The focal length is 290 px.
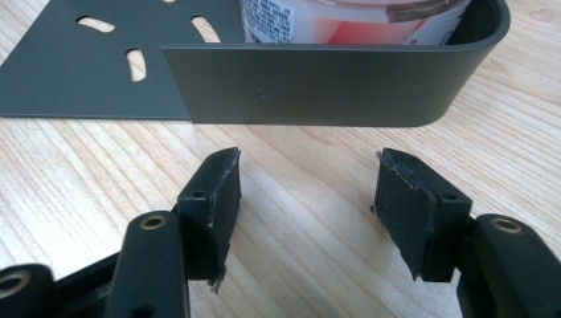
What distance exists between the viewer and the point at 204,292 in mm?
94

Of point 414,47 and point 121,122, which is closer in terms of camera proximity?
point 414,47

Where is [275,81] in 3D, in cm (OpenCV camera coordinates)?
(-0.2, -2.8, 10.4)

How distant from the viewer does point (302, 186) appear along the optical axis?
0.369ft

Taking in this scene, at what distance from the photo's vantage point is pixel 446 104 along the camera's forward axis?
0.118 meters

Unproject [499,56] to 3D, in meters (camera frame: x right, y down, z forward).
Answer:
(0.115, -0.054, 0.149)

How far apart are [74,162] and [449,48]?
147mm

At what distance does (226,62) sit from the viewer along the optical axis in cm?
9.7

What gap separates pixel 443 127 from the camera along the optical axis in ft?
0.414

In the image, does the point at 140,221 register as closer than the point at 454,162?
Yes

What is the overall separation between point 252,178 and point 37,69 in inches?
4.97

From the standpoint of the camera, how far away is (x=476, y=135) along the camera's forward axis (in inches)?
4.89

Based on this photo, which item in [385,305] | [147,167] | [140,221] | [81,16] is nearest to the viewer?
[140,221]

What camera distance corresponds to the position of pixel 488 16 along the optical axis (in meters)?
0.101

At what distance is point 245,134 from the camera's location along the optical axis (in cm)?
12.5

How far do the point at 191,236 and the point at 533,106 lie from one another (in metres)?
0.159

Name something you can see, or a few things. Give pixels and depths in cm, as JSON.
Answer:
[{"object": "jar", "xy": [331, 17], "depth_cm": 8.8}]
